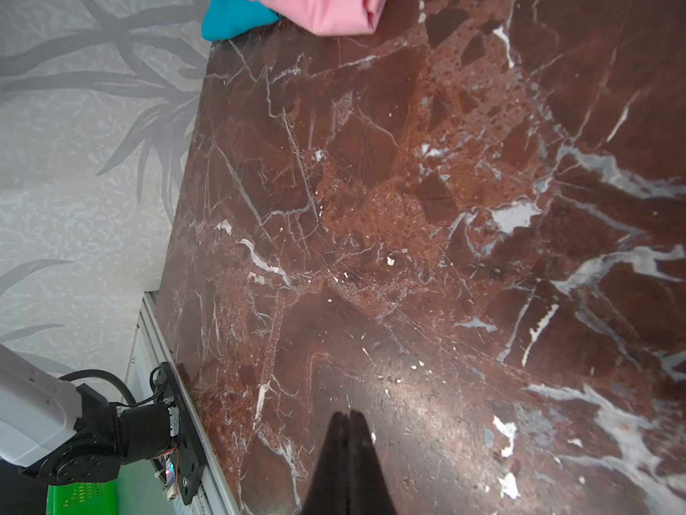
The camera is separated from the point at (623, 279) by 5 inches.
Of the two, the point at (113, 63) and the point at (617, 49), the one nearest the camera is the point at (617, 49).
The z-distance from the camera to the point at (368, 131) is 9 inches.
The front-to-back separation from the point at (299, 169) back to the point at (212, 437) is 3 inches.
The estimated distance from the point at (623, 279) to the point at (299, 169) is 10 inches.
